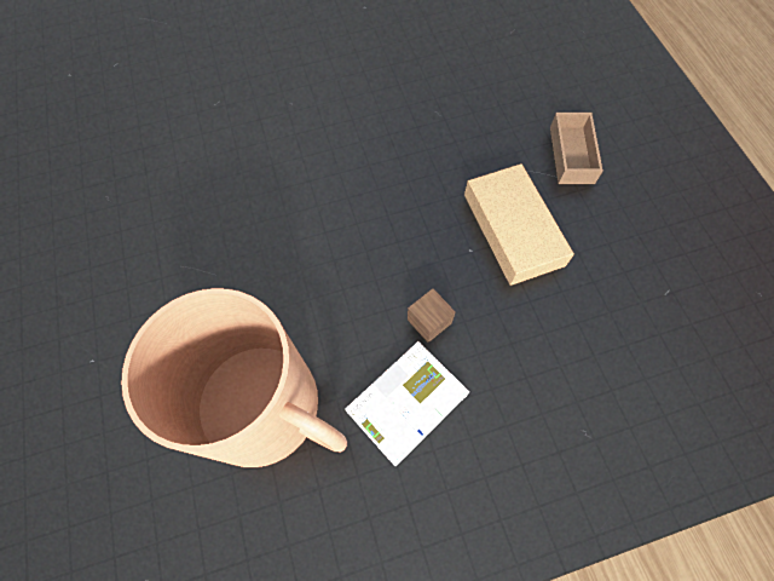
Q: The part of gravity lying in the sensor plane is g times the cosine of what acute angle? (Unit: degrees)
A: 67 degrees
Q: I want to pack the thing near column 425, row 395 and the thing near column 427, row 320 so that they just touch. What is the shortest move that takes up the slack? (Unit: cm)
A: 0.8 centimetres
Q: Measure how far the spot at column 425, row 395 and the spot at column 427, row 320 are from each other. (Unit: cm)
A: 5.5 centimetres
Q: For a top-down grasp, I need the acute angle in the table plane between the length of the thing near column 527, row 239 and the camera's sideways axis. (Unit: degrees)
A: 70 degrees
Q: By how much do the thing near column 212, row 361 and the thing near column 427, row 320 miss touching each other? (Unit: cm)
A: 8.7 centimetres
